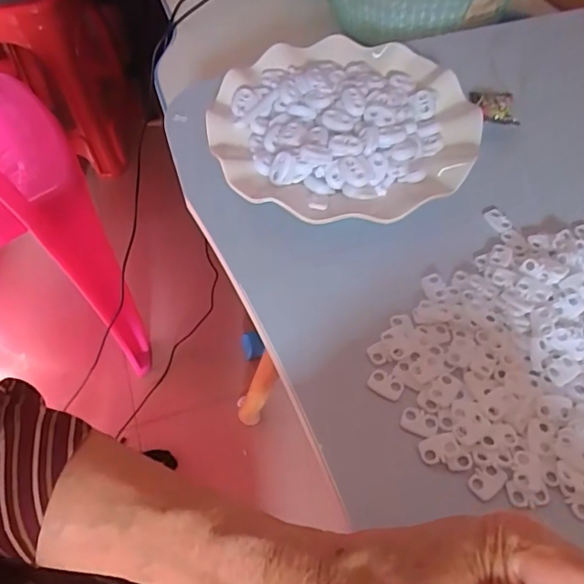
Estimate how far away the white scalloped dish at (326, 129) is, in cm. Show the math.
Endpoints: (206, 129), (482, 129)
True span ~ 18.7 cm
Span in pixels = 482 - 206 = 276 px
Focal length ~ 520 px
Distance from the camera = focal length * true span / span in pixels = 520 * 18.7 / 276 = 35.2 cm
